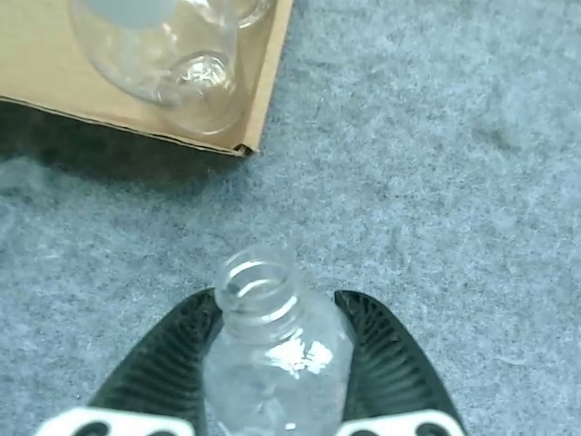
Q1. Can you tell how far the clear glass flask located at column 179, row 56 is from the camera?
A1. 0.184 m

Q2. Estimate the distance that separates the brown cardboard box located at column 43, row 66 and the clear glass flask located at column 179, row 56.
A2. 0.059 m

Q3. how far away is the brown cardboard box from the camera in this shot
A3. 0.179 m

